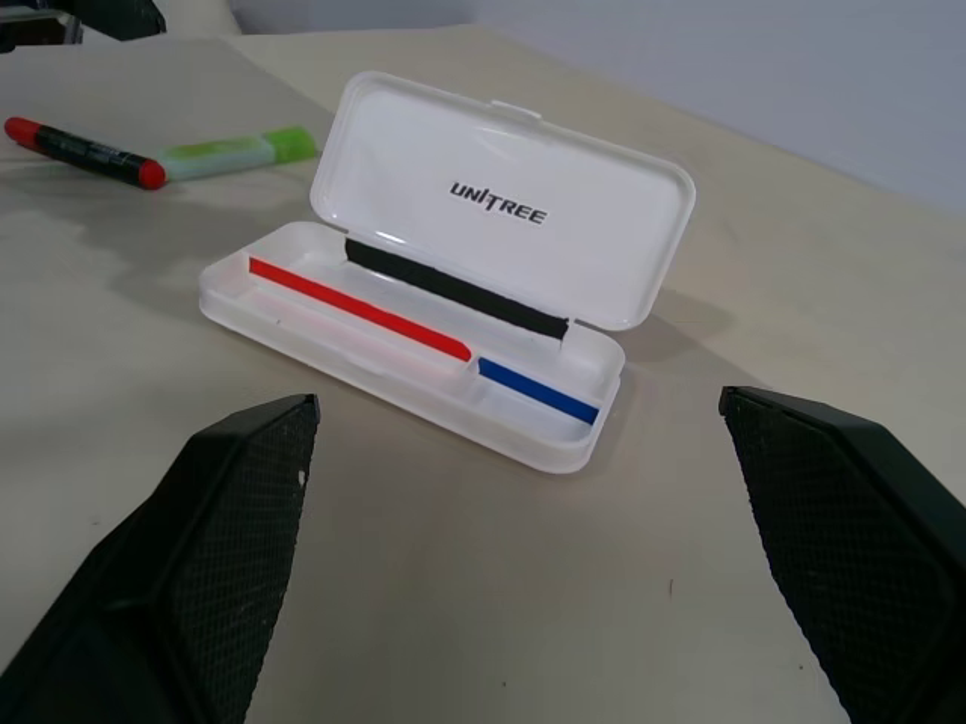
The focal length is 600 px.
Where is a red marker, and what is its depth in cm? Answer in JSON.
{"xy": [71, 150], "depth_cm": 35.6}
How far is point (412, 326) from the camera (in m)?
0.286
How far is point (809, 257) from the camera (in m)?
0.438
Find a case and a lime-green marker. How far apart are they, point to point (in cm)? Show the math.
Case: pixel (559, 219), depth: about 26.3 cm
Lime-green marker: pixel (287, 144), depth: about 41.9 cm
Offset across the image: about 19.3 cm
Depth offset = 41.9 - 26.3 = 15.6 cm
Straight-line distance = sqrt(offset across the image^2 + depth offset^2) = sqrt(19.3^2 + 15.6^2) = 24.8 cm
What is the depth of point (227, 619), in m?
0.065
